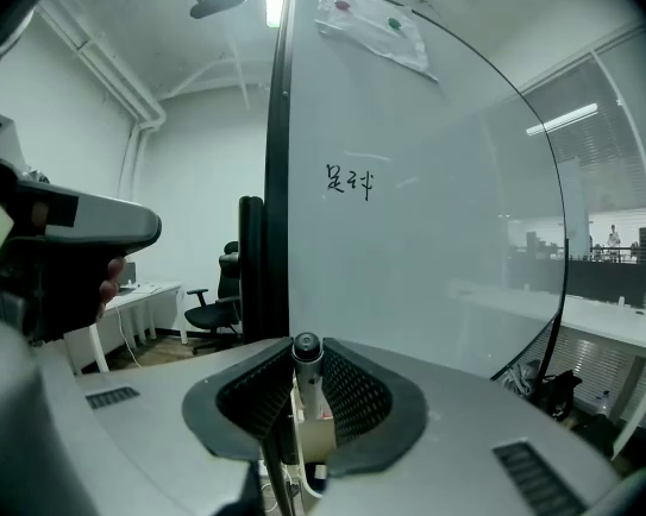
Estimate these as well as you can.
Tell me how far into the scene the whiteboard marker at pixel column 306, row 372 sits, measured from the camera. (in centimeters)

About 9.7cm.

What's the distance from my viewpoint to the spot at column 250, row 130, in centimeters?

About 189.1cm.

Give me the range from the camera to the spot at column 437, row 139. (in centimeters)

About 19.0cm.

